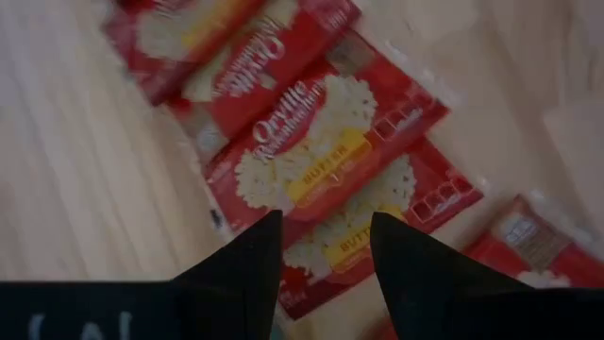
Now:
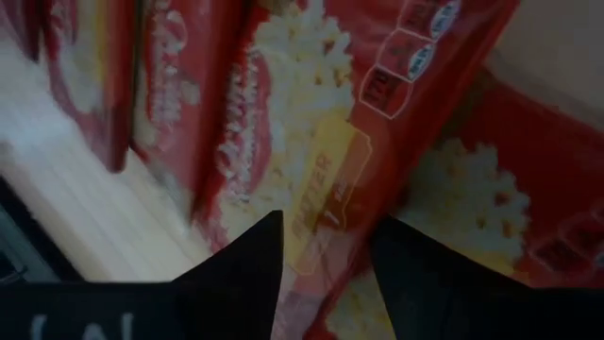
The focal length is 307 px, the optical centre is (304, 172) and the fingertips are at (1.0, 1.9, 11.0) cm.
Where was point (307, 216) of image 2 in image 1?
[318, 174]
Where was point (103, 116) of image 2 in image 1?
[174, 65]
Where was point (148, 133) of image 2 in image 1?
[206, 93]
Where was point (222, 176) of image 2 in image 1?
[254, 140]
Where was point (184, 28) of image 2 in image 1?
[285, 51]
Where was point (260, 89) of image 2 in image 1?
[315, 103]
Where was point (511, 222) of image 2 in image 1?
[407, 191]
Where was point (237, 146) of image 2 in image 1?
[277, 126]
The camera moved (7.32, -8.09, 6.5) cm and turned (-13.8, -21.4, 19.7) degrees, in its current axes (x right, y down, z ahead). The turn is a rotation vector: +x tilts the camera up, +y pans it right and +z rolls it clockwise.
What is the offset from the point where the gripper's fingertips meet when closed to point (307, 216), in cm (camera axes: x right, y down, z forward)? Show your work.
In image 1: (318, 174)
Lens distortion: small
Without the rotation = (318, 174) rotated by (13.8, 21.4, -19.7) degrees = (427, 69)
Disparity in y = 69 − 216 = -147 px
Pixels from centre = 69 − 172 = -103 px
Depth = (focal length × move down − pixels from centre × move ahead) / disparity = (307 × (-8.09) − (-103) × 6.5) / (-147) = (-2483.63 − (-669.5)) / (-147) = -1814.13 / (-147) = 12.3 cm
Right of the camera = (x − centre x) × depth / focal length = (307 − 304) × 12.3 / 307 = 0.1 cm
Down from the camera = (y − centre y) × depth / focal length = (216 − 172) × 12.3 / 307 = 1.8 cm
From the fingertips = (right, down, depth) − fingertips = (0.1, 1.8, 12.3) − (1.0, 1.9, 11.0) = (-0.9, -0.1, 1.3) cm
Would the fingertips close on that exact spot? maybe
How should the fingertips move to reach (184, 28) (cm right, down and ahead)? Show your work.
In image 1: (285, 51)
Lens distortion: small
Without the rotation = (285, 51) rotated by (13.8, 21.4, -19.7) degrees = (345, -53)
Disparity in x = 345 − 184 = 161 px
Pixels from centre = 345 − 304 = 41 px
Depth = (focal length × move right − pixels from centre × move ahead) / disparity = (307 × 7.32 − 41 × 6.5) / 161 = (2247.24 − 266.5) / 161 = 1980.74 / 161 = 12.3 cm
Right of the camera = (x − centre x) × depth / focal length = (184 − 304) × 12.3 / 307 = -4.8 cm
Down from the camera = (y − centre y) × depth / focal length = (28 − 172) × 12.3 / 307 = -5.8 cm
From the fingertips = (right, down, depth) − fingertips = (-4.8, -5.8, 12.3) − (1.0, 1.9, 11.0) = (-5.8, -7.7, 1.3) cm
Would the fingertips close on that exact spot? no
